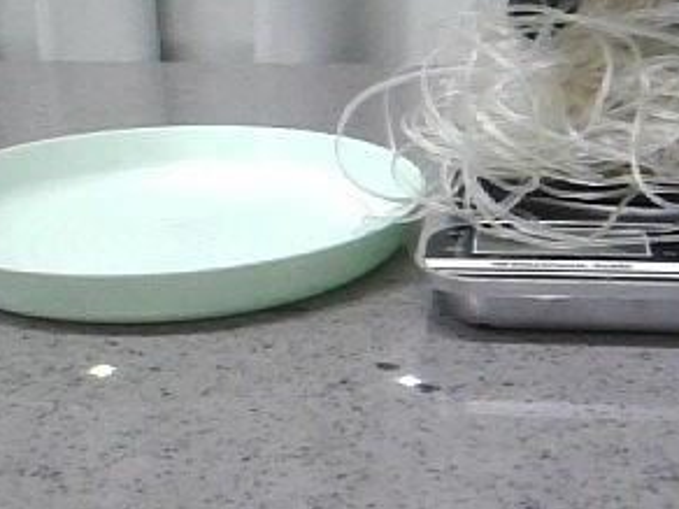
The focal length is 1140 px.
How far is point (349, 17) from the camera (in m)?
0.81
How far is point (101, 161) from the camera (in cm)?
48.5
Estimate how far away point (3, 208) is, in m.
0.45
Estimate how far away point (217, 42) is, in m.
0.80
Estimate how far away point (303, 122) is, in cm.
77.9
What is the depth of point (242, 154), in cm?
49.8
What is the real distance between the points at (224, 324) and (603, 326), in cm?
11.4
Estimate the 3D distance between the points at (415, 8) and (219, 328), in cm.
49.0
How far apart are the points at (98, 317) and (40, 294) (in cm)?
1.8
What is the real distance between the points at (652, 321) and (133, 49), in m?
0.54
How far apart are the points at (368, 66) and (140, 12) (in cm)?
16.6
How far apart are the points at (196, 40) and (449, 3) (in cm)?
18.5
